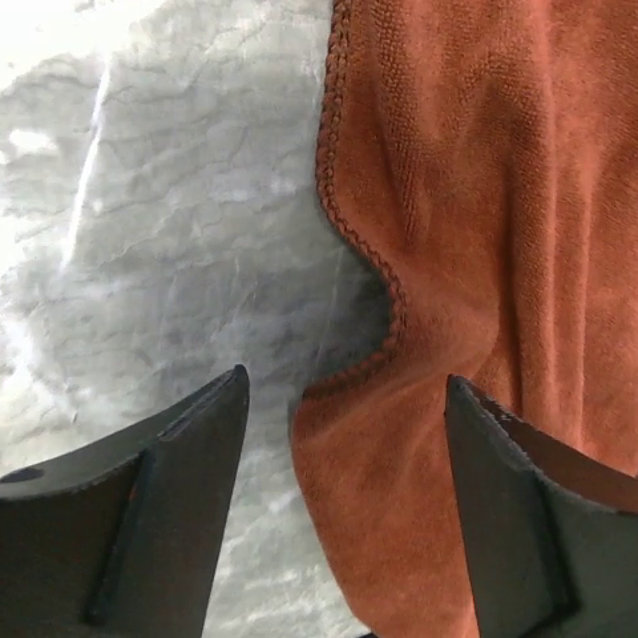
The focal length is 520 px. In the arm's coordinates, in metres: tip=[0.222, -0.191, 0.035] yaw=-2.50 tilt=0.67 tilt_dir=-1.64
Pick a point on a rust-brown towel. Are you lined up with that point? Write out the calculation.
Rust-brown towel: at (505, 142)
Spot straight below the gripper: (312, 348)
Error right in the picture ≈ 0.061 m
Error up in the picture ≈ 0.063 m
Picture right, in the arm's axes = (cos(yaw), sin(yaw)) = (cos(-2.50), sin(-2.50)) = (-0.801, -0.598)
Picture up, in the arm's axes = (-sin(yaw), cos(yaw)) = (0.598, -0.801)
Move = error right × picture right + error up × picture up = 0.061 × (-0.801, -0.598) + 0.063 × (0.598, -0.801) = (-0.011, -0.087) m
New position = tip + move = (0.222, -0.191) + (-0.011, -0.087) = (0.211, -0.278) m
Distance to move = √((-0.011)² + (-0.087)²) = 0.088 m
Lined up (within 0.02 m)? 0.088 ≥ 0.02, so no
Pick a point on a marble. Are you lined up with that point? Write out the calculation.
Marble: at (138, 242)
Spot straight below the gripper: (312, 348)
Error right in the picture ≈ -0.047 m
Error up in the picture ≈ 0.040 m
Picture right, in the arm's axes = (cos(yaw), sin(yaw)) = (cos(-2.50), sin(-2.50)) = (-0.801, -0.598)
Picture up, in the arm's axes = (-sin(yaw), cos(yaw)) = (0.598, -0.801)
Move = error right × picture right + error up × picture up = -0.047 × (-0.801, -0.598) + 0.040 × (0.598, -0.801) = (0.062, -0.004) m
New position = tip + move = (0.222, -0.191) + (0.062, -0.004) = (0.284, -0.195) m
Distance to move = √(0.062² + (-0.004)²) = 0.062 m
Lined up (within 0.02 m)? 0.062 ≥ 0.02, so no
